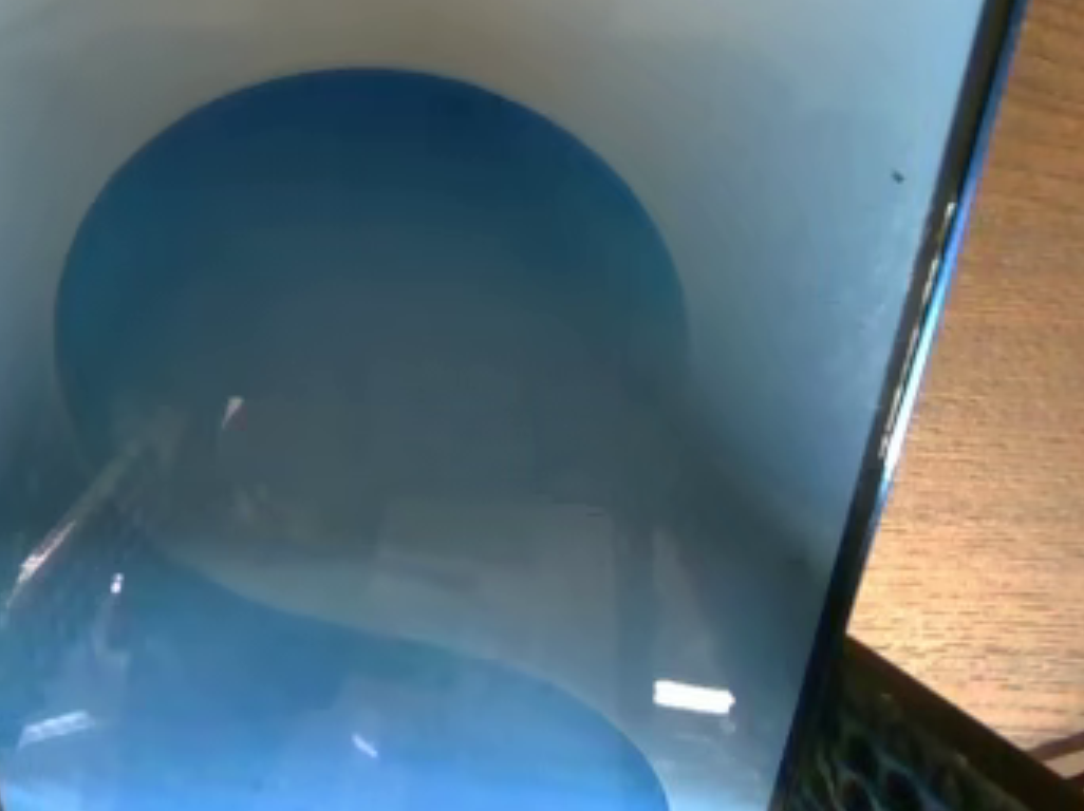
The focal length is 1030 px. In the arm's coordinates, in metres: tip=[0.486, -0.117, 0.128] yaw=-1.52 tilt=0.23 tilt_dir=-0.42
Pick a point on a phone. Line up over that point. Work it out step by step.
Phone: at (375, 96)
Going straight down, the gripper lands at: (391, 683)
Offset right in the picture ≈ -0.003 m
Offset up in the picture ≈ 0.054 m
Picture right, in the arm's axes = (cos(yaw), sin(yaw)) = (cos(-1.52), sin(-1.52)) = (0.051, -0.999)
Picture up, in the arm's axes = (-sin(yaw), cos(yaw)) = (0.999, 0.051)
Move = offset right * picture right + offset up * picture up = -0.003 * (0.051, -0.999) + 0.054 * (0.999, 0.051) = (0.054, 0.006) m
New position = tip + move = (0.486, -0.117) + (0.054, 0.006) = (0.540, -0.111) m
Distance to move = sqrt(0.054^2 + 0.006^2) = 0.054 m
Lined up already (within 0.02 m)? 0.054 >= 0.02, so no
